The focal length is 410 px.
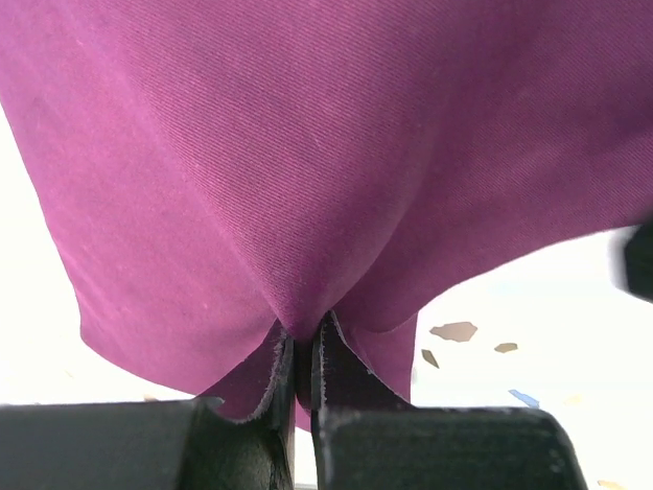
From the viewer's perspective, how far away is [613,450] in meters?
0.183

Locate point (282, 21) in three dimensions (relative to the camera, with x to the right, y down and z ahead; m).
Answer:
(-0.010, -0.052, 0.095)

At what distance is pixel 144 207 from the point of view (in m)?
0.165

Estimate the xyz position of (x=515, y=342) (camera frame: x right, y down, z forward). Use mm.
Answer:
(82, 42, 174)

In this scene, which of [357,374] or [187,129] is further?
[187,129]

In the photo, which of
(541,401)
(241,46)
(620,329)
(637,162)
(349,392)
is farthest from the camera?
(541,401)

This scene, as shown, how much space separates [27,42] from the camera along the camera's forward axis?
14.9 cm

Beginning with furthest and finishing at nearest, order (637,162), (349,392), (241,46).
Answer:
1. (637,162)
2. (241,46)
3. (349,392)

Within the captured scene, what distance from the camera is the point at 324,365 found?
92mm

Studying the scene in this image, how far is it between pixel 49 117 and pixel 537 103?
0.180 meters

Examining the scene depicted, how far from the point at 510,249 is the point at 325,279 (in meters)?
0.074

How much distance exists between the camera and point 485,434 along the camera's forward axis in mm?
32

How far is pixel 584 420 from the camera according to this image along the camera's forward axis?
0.181 meters

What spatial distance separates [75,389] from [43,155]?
0.946 feet

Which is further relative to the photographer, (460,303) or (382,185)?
(460,303)

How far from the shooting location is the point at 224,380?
0.278ft

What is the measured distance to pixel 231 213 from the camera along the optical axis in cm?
11.3

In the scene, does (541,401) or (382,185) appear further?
(541,401)

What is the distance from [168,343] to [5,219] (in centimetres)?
17.4

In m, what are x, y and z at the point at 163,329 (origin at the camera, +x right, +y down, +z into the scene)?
(-0.080, 0.041, 0.200)

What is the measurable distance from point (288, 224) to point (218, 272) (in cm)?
6.5

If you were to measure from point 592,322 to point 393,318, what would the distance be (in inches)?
3.08

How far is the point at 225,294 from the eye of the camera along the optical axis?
16.8 cm
